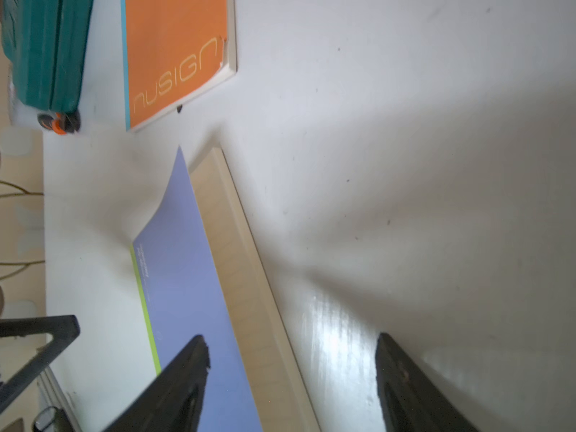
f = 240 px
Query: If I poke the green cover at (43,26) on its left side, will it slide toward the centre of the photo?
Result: yes
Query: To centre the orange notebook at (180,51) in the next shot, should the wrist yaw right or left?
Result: left
